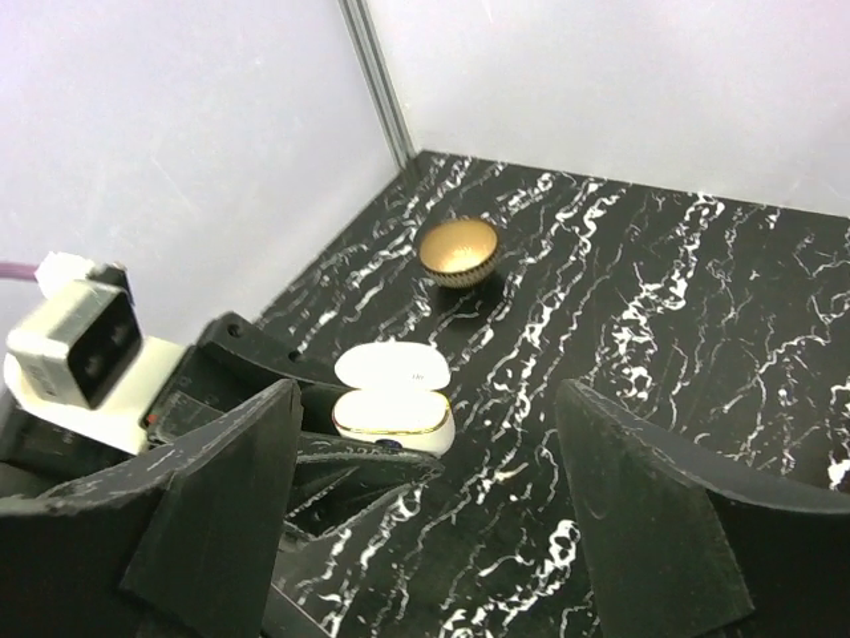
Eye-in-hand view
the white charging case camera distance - 0.226m
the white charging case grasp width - 0.047m
